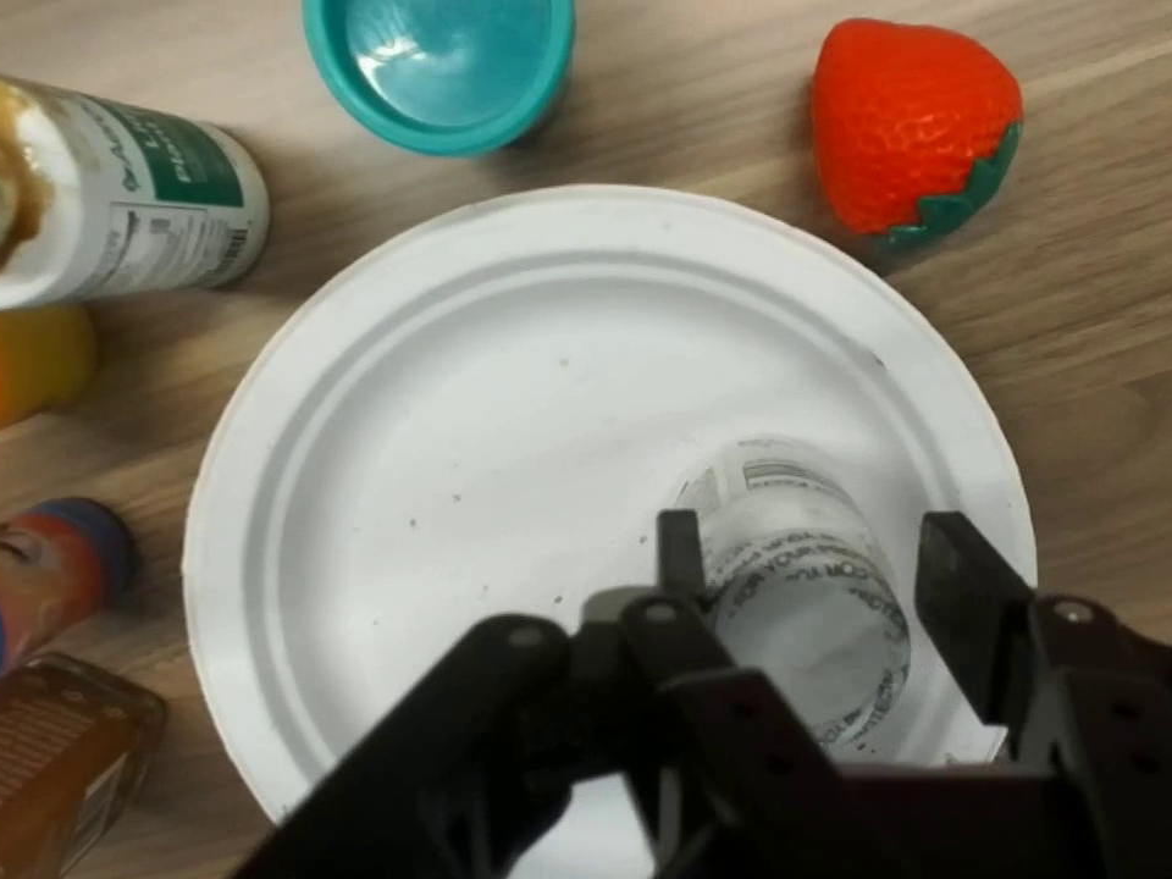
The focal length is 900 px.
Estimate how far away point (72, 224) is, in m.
0.16
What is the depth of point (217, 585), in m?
0.23
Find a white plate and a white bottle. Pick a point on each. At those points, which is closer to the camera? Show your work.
White plate: at (590, 331), depth ≈ 23.2 cm
White bottle: at (53, 197), depth ≈ 15.5 cm
Depths: 15.5 < 23.2
Closer: white bottle
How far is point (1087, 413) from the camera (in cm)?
23.5
